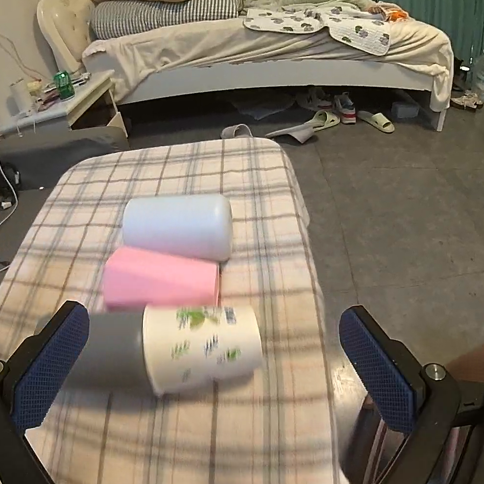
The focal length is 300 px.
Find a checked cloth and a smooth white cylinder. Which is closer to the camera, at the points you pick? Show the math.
Checked cloth: at (177, 443), depth ≈ 18.9 cm
Smooth white cylinder: at (179, 225), depth ≈ 28.0 cm
Depths: 18.9 < 28.0
Answer: checked cloth
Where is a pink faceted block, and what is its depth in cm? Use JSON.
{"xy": [159, 278], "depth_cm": 24.5}
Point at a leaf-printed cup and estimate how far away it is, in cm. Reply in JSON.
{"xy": [201, 347], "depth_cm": 19.3}
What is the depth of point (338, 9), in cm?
122.6
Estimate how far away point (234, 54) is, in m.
1.275
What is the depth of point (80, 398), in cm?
22.2
